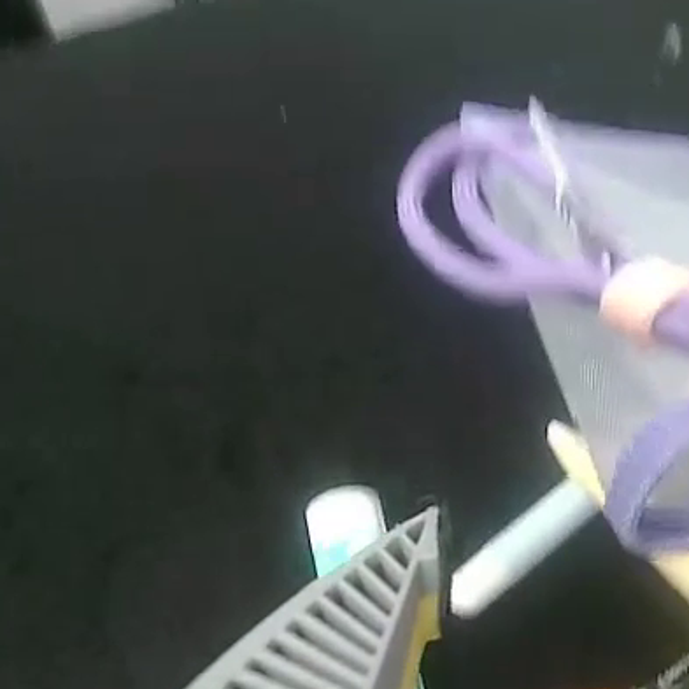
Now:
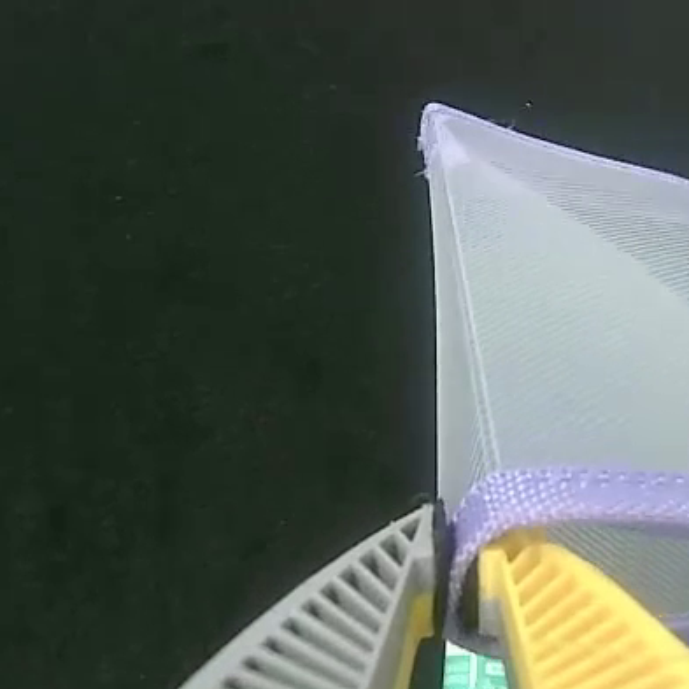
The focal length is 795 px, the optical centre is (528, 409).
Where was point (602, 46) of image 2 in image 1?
[317, 71]
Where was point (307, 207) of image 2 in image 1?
[71, 272]
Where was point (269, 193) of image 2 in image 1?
[31, 273]
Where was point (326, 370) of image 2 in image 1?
[120, 393]
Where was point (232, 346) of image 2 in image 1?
[22, 403]
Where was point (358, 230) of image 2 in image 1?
[124, 274]
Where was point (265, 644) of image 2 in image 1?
on the gripper
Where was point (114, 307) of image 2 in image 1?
out of view
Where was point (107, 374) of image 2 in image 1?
out of view
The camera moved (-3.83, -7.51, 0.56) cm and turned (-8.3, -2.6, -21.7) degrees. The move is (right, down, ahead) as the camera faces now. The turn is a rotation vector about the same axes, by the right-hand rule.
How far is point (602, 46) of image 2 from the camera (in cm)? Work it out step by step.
Same point in image 1: (317, 71)
Lens distortion: small
Without the rotation = (317, 71) rotated by (8.3, 2.6, 21.7) degrees = (511, -123)
Shift in y = -123 - 46 = -169 px
Pixels from centre = -123 - 409 = -532 px
Depth = (focal length * move down - pixels from centre * move ahead) / shift = (795 * (-7.51) - (-532) * 0.56) / (-169) = (-5970.45 - (-297.92)) / (-169) = -5672.53 / (-169) = 33.6 cm
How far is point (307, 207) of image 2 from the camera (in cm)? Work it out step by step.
Same point in image 1: (71, 272)
Lens distortion: small
Without the rotation = (71, 272) rotated by (8.3, 2.6, 21.7) degrees = (201, -3)
Shift in y = -3 - 207 = -210 px
Pixels from centre = -3 - 409 = -412 px
Depth = (focal length * move down - pixels from centre * move ahead) / shift = (795 * (-7.51) - (-412) * 0.56) / (-210) = (-5970.45 - (-230.72)) / (-210) = -5739.73 / (-210) = 27.3 cm
